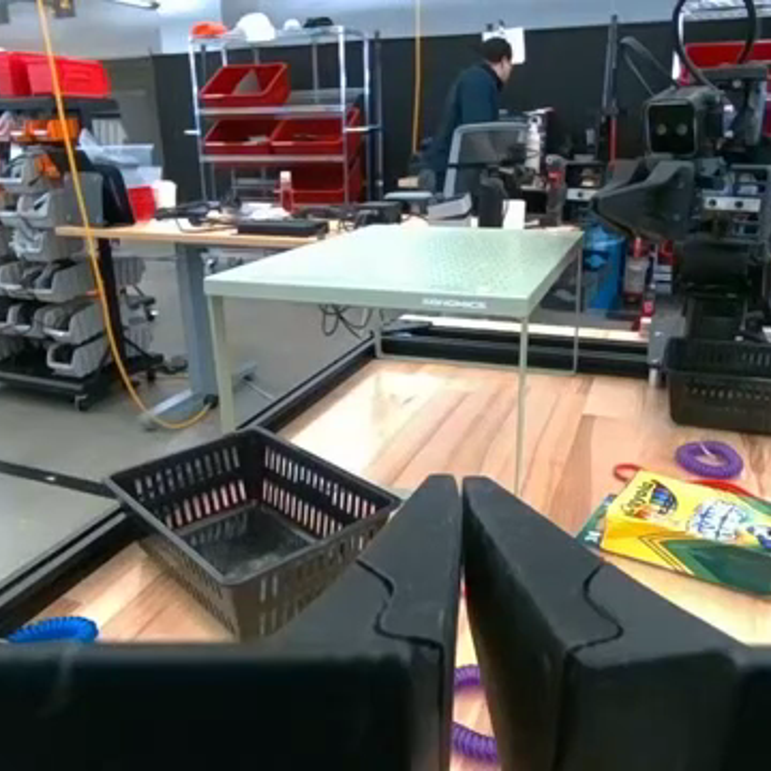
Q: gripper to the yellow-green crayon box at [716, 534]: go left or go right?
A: right
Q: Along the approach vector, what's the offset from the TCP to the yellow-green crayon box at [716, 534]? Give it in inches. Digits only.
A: 10.0
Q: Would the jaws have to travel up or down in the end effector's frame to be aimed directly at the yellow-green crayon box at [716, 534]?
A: down
